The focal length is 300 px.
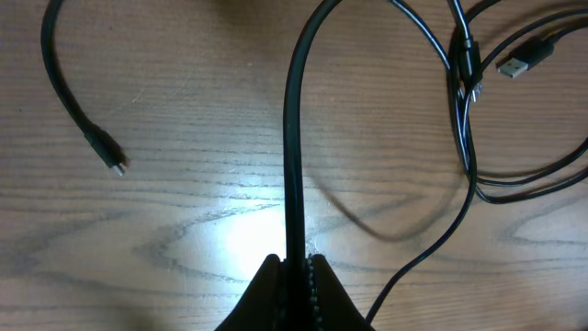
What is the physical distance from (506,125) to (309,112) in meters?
0.162

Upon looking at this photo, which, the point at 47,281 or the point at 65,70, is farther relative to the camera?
the point at 47,281

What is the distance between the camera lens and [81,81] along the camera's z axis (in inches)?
6.79

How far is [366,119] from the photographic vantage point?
21.2 cm

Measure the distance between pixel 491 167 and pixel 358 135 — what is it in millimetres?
124

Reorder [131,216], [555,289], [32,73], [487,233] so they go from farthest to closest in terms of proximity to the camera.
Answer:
[555,289] → [487,233] → [131,216] → [32,73]

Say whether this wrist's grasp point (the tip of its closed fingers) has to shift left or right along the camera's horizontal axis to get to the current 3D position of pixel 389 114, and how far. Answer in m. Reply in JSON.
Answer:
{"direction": "right", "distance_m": 0.067}

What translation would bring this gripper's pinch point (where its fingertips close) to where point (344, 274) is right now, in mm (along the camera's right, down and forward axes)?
(43, 60, 163)

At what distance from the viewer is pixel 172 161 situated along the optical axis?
19.8 centimetres

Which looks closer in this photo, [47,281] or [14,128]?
[14,128]

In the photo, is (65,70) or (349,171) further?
(349,171)

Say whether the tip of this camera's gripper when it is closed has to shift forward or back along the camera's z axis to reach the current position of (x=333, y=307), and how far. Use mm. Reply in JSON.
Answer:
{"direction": "back", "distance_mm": 33}

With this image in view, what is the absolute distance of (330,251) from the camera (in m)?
0.247

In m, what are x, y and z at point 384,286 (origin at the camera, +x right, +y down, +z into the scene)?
(0.080, 0.110, 0.271)

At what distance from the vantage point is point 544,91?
0.758ft

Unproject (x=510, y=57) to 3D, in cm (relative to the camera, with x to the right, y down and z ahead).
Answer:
(15.6, -7.9, 21.6)

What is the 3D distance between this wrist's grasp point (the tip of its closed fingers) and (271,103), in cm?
12.7

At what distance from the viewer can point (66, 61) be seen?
0.551 ft

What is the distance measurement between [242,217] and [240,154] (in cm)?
4.9

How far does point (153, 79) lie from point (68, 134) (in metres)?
0.063

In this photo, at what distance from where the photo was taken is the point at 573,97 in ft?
0.779

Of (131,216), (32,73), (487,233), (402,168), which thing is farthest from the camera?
(487,233)

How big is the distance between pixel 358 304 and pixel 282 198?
0.134 metres

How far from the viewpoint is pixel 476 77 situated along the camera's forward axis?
207mm

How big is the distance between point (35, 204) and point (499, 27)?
13.20 inches

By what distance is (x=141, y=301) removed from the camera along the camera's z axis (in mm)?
231

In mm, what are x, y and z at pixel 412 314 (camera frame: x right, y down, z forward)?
(113, 146, 291)
